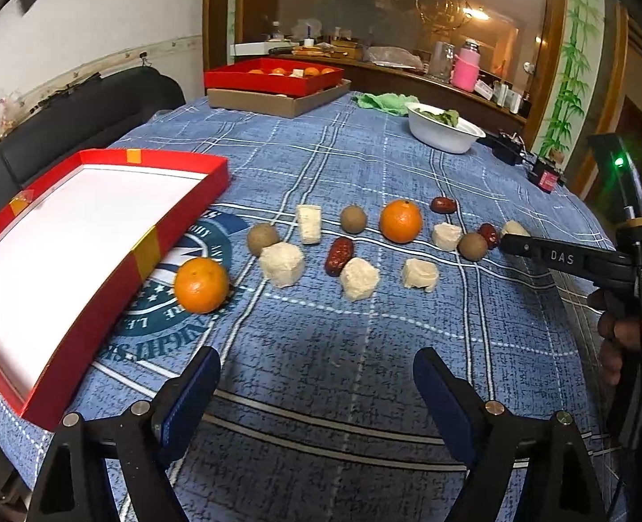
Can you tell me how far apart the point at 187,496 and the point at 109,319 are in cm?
10.9

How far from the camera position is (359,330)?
0.153m

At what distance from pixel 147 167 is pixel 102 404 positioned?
0.857 feet

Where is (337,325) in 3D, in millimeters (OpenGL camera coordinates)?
(10, -37, -155)

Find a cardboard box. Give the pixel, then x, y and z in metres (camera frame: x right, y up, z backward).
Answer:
(275, 81), at (-0.080, 0.332, -0.420)

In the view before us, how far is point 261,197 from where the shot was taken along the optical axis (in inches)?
9.41

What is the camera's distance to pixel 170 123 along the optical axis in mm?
391

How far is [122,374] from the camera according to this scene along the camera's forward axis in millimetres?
114

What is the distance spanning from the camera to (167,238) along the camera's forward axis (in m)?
0.175

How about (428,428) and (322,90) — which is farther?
(322,90)

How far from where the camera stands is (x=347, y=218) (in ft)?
0.681

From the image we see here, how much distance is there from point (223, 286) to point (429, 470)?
0.149m

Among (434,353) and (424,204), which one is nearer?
(434,353)

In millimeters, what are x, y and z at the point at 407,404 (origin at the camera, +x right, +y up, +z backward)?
(46, -74, -125)

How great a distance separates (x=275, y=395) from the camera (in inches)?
4.84

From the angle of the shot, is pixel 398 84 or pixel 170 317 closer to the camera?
pixel 170 317

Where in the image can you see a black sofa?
[66,117]

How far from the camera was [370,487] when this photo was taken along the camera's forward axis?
92 mm

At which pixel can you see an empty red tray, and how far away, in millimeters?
(146, 251), 153 millimeters

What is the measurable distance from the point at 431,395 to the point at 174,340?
135 mm
